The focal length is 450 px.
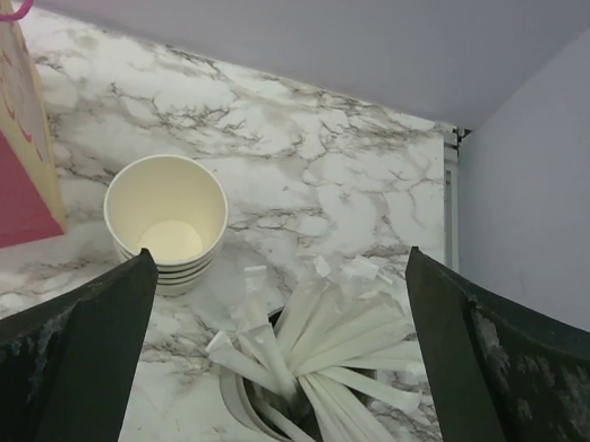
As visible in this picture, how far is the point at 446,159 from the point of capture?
66.1 cm

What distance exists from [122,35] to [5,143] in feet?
1.130

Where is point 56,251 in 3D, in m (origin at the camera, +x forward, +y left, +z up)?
(0.467, 0.251, -0.032)

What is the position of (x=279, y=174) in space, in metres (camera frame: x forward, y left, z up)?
(0.566, 0.020, 0.059)

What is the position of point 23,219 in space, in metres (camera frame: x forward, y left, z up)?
(0.410, 0.252, 0.001)

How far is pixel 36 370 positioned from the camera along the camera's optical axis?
8.5cm

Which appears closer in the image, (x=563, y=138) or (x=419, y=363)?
(x=419, y=363)

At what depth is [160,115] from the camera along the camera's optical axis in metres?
0.554

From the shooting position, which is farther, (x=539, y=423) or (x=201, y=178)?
(x=201, y=178)

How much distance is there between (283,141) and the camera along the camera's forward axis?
586 mm

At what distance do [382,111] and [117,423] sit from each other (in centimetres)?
59.4

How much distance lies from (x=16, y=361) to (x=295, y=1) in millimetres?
517

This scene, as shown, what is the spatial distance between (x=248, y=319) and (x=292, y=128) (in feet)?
1.144

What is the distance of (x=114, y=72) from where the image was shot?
1.836 feet

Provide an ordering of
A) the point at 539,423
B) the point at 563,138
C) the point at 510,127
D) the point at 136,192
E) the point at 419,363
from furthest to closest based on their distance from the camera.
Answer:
the point at 510,127 > the point at 563,138 > the point at 136,192 > the point at 419,363 > the point at 539,423

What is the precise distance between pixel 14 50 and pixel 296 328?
0.322 metres

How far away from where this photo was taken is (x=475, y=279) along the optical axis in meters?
0.597

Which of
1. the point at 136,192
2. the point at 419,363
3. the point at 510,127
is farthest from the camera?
the point at 510,127

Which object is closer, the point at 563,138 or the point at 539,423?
the point at 539,423

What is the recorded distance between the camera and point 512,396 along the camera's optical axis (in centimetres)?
7.9

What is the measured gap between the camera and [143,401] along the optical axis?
439 millimetres

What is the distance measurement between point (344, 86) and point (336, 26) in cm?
10.7

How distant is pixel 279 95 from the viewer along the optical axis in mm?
611
